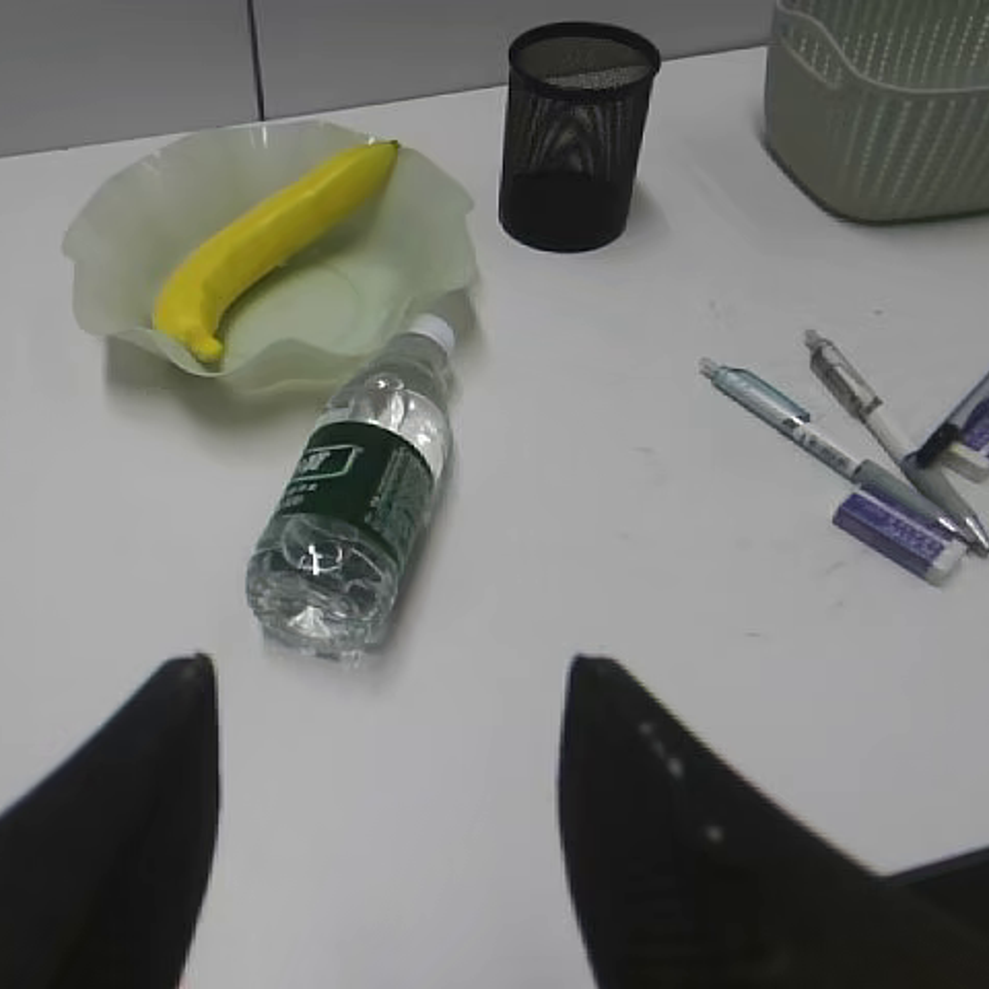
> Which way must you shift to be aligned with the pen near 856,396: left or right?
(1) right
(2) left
1
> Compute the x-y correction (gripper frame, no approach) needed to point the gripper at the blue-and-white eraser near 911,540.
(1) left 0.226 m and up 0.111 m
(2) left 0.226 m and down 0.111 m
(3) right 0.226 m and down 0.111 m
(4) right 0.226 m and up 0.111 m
3
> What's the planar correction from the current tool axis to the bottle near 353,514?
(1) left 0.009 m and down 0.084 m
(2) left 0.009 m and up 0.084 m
1
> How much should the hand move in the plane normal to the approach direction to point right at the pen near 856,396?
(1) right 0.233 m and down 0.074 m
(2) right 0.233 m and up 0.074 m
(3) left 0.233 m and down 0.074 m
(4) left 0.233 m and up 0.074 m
1
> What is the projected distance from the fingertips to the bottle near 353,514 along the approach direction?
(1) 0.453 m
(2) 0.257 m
2
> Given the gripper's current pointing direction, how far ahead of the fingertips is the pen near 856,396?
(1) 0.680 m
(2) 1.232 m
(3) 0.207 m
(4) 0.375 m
4
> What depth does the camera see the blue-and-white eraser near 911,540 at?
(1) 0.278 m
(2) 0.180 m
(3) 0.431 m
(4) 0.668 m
3
